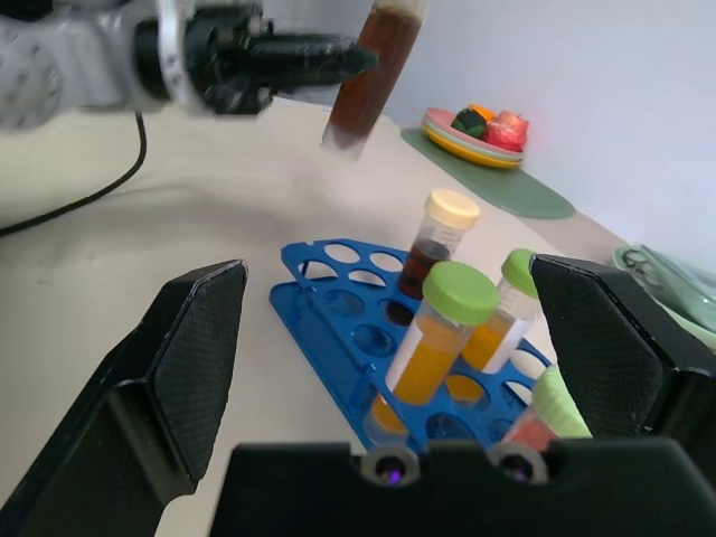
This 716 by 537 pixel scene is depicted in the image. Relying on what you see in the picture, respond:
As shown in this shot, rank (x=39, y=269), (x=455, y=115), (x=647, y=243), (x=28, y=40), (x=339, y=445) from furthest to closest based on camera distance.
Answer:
(x=455, y=115) → (x=647, y=243) → (x=39, y=269) → (x=28, y=40) → (x=339, y=445)

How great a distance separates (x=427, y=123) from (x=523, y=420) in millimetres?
640

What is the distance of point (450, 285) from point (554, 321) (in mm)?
106

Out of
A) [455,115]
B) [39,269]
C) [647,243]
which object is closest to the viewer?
[39,269]

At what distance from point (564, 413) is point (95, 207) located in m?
0.361

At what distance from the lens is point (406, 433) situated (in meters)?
0.235

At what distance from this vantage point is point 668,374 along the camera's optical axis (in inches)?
2.39

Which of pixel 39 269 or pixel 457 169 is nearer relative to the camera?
pixel 39 269

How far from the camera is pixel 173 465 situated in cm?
6.8

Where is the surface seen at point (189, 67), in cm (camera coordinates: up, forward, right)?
(11.3, 24.8, -9.2)

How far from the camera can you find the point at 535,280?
0.103m

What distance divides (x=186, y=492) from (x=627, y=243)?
734mm

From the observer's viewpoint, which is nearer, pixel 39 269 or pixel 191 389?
pixel 191 389

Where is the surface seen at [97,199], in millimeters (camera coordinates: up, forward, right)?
(57, 366, -212)

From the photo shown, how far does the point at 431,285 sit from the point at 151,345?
153 millimetres

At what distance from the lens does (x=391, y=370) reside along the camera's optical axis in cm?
23.4

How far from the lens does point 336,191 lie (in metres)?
0.512

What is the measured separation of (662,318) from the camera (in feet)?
0.225

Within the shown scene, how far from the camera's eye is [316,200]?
478 mm

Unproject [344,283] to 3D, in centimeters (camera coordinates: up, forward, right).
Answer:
(-1.0, 29.8, -0.6)

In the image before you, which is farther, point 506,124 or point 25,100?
point 506,124

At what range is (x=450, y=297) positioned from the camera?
19.6cm
